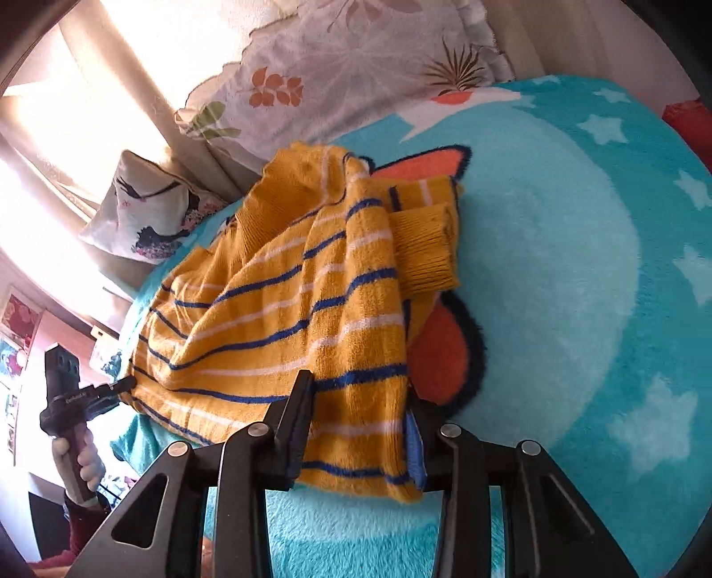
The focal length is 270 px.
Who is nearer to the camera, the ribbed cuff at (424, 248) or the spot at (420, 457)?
Pretty sure it's the spot at (420, 457).
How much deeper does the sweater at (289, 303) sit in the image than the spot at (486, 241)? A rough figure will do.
Close to 31 millimeters.
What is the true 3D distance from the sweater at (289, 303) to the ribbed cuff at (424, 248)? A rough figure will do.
Around 89 millimeters.
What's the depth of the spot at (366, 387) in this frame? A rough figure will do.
About 99 millimeters from the camera.
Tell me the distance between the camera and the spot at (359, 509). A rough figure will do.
Close to 101 millimeters.
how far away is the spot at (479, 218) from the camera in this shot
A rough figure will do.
147 millimeters from the camera.
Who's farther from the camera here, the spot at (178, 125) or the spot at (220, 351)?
the spot at (178, 125)
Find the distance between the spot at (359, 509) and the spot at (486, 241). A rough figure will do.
Around 153 millimeters.
